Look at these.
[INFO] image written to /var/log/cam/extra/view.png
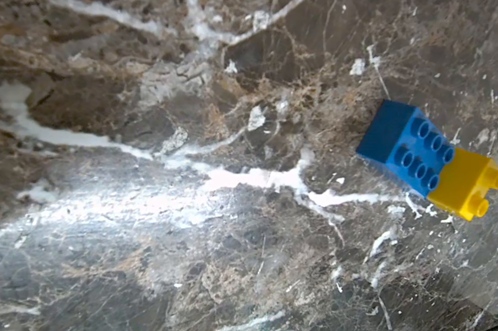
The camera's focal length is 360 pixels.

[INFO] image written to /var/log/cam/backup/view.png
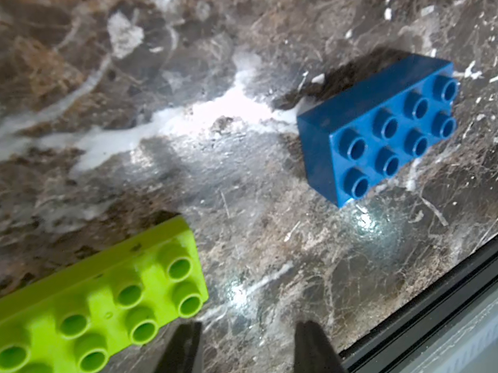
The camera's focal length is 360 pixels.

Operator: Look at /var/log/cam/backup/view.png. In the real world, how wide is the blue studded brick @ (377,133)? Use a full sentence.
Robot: In reality, the blue studded brick @ (377,133) is 3.5 cm wide.
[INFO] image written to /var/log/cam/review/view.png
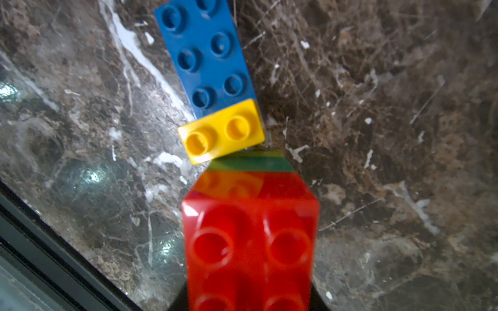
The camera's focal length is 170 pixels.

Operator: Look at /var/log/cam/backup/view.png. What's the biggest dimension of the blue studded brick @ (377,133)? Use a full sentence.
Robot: The longest visible dimension of the blue studded brick @ (377,133) is 7.1 cm.
